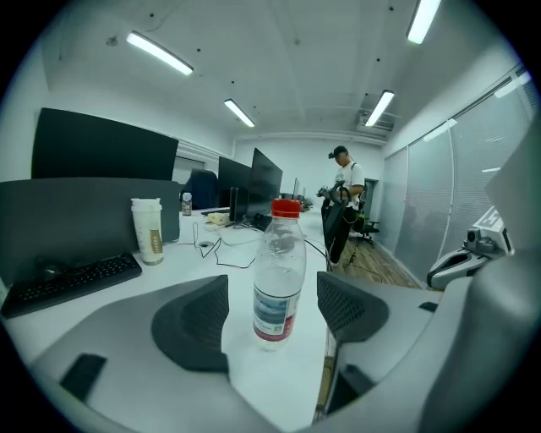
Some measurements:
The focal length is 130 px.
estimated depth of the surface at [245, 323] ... 0.192 m.
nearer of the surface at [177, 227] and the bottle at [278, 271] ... The bottle at [278, 271].
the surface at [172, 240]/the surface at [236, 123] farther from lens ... The surface at [236, 123].
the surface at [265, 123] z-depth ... 3.718 m.
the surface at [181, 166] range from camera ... 2.919 m.
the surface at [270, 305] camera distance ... 0.125 m.
